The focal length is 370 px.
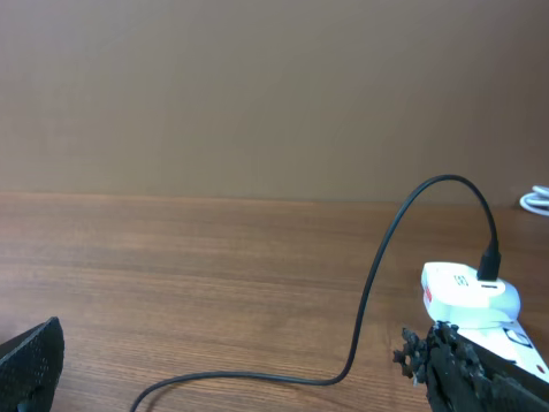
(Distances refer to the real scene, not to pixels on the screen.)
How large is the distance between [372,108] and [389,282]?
26.1 cm

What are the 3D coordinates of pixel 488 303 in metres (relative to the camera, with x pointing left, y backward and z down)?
(-0.170, -0.311, 0.078)

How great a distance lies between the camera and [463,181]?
0.577 m

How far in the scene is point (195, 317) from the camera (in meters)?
0.370

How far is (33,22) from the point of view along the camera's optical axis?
0.543 metres

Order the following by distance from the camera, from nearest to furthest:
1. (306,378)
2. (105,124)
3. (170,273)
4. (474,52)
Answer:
1. (306,378)
2. (170,273)
3. (474,52)
4. (105,124)

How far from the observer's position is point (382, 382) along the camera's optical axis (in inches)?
11.97

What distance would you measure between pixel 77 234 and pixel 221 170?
243mm

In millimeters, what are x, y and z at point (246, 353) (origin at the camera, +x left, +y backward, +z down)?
(25, -329, 131)

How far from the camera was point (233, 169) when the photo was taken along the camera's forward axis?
0.617 meters

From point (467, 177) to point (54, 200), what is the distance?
27.02 inches

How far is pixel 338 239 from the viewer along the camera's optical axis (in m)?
0.509

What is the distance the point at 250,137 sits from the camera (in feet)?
1.936

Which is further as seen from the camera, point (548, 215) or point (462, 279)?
point (548, 215)

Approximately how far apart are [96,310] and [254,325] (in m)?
0.169

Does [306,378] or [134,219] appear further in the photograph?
[134,219]

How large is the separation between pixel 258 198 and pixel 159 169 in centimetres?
17.8

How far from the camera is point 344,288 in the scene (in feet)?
1.361

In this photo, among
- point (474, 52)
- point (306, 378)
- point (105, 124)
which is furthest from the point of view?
point (105, 124)

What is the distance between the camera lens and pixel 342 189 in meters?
0.614

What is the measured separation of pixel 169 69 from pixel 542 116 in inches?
20.99

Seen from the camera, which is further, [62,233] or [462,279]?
[62,233]

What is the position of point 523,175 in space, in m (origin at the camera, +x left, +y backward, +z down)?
(-0.364, -0.576, -0.045)
